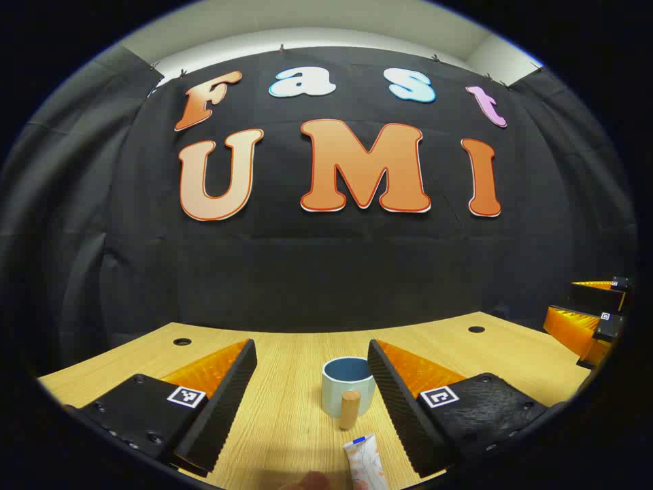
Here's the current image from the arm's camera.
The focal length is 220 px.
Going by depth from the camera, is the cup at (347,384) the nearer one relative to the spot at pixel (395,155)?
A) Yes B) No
A
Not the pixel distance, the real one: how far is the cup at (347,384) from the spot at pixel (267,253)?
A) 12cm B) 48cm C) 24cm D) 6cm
B
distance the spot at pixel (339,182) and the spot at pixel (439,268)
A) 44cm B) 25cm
A
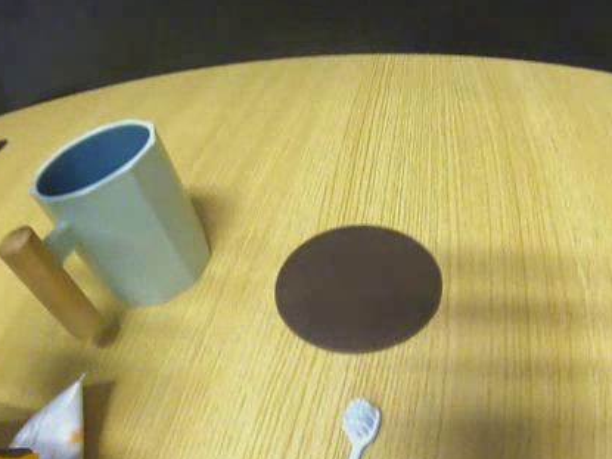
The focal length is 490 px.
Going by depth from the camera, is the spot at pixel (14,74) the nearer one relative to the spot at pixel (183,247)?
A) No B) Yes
A
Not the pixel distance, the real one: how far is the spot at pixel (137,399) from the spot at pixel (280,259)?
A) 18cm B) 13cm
B
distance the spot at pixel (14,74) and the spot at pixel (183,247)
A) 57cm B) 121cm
A
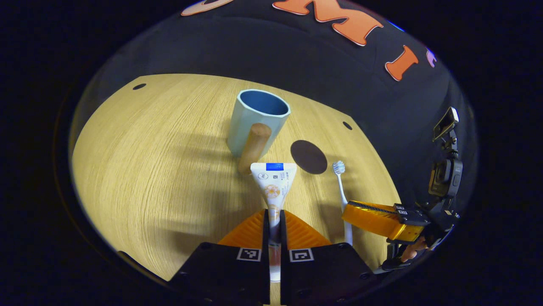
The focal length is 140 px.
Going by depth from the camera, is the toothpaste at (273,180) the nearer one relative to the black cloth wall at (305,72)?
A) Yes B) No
A
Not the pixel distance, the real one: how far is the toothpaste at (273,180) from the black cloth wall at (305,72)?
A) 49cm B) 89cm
A
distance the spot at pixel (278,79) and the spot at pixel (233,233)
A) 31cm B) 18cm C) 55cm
C
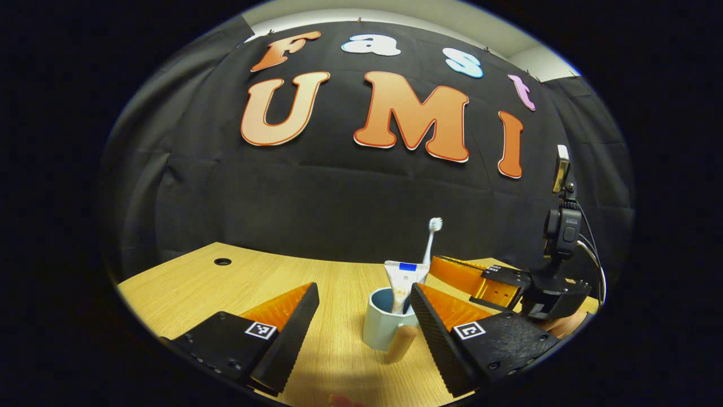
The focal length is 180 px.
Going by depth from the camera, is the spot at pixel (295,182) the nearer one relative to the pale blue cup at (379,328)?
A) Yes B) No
B
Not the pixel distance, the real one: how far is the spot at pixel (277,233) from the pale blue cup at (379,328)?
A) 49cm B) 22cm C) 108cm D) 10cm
A
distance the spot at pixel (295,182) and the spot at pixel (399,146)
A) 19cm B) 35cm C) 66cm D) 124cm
B
